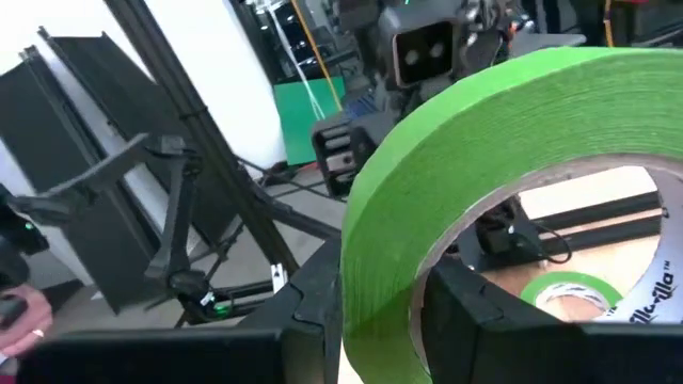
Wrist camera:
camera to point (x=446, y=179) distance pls 0.072 m
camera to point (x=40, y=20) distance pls 2.176 m
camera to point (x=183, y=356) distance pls 0.036 m
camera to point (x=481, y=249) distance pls 0.577 m
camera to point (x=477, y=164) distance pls 0.070 m
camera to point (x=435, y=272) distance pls 0.081 m
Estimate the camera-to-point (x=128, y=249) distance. 2.422 m
